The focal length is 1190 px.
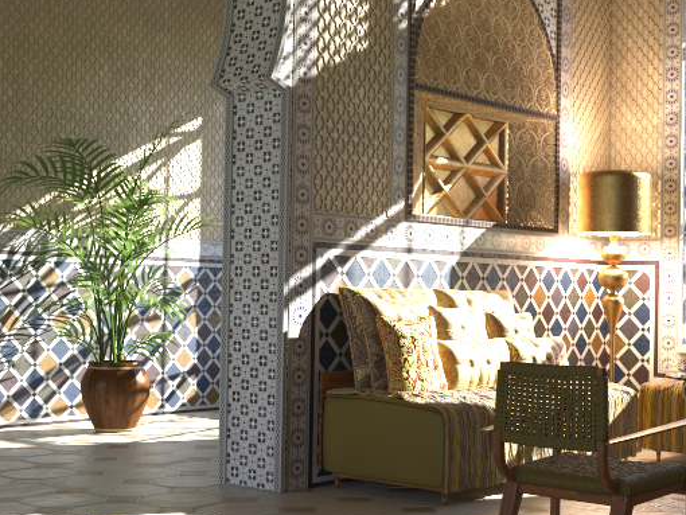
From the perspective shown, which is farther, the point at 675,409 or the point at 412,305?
the point at 675,409

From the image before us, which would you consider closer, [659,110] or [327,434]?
[327,434]

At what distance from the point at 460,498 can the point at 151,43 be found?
793 cm

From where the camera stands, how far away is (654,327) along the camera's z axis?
1248cm

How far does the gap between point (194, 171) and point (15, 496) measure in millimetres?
6944

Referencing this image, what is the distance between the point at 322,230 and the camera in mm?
9488

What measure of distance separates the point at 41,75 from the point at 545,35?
5.64 metres

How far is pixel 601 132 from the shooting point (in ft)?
42.0

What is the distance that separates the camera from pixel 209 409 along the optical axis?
15.3m

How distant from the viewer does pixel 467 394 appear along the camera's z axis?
9.29m

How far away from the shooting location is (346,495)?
29.7ft

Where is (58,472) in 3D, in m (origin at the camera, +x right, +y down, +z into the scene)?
(-2.37, 1.80, 10.05)

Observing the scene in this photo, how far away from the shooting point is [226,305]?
9.54 m

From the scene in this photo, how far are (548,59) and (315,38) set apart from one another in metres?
3.43

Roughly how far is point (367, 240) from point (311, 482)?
2034mm

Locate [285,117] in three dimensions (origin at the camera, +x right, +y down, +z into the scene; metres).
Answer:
(-0.43, -1.07, 9.17)

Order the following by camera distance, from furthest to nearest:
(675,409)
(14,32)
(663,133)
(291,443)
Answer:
(14,32), (663,133), (675,409), (291,443)

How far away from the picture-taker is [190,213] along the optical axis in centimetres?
1514

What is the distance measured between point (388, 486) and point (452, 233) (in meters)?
2.50

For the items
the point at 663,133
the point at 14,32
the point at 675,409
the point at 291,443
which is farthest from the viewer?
the point at 14,32

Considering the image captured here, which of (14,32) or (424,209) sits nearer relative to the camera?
(424,209)

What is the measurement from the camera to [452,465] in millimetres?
8543

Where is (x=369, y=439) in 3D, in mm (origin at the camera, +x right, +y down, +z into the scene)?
(201, 1375, 9002)
